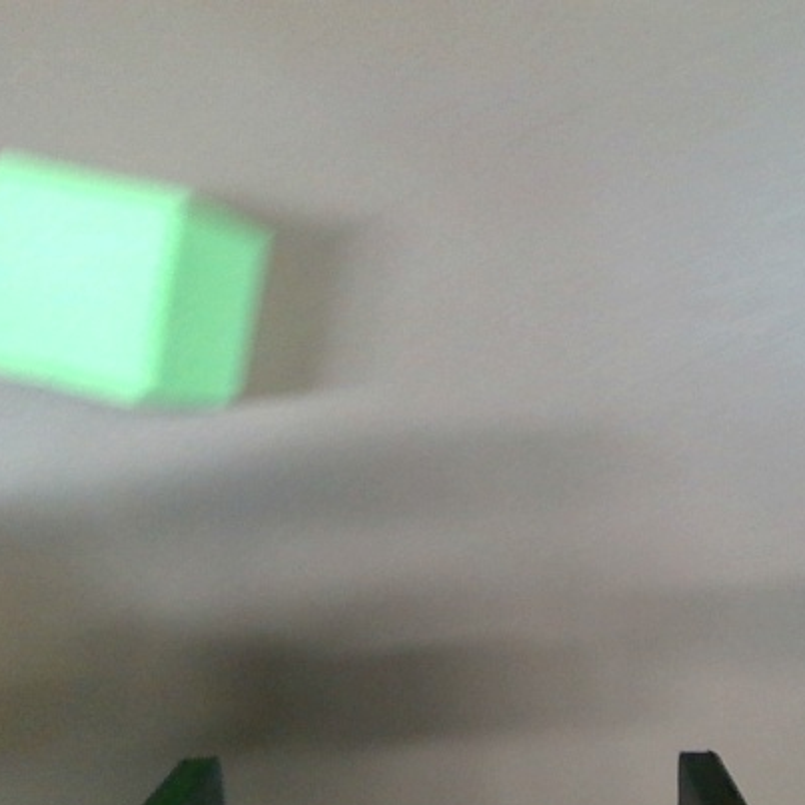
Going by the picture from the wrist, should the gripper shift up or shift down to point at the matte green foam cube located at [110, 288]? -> up
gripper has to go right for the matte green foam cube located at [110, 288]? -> no
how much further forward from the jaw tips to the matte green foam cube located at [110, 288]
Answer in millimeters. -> 73
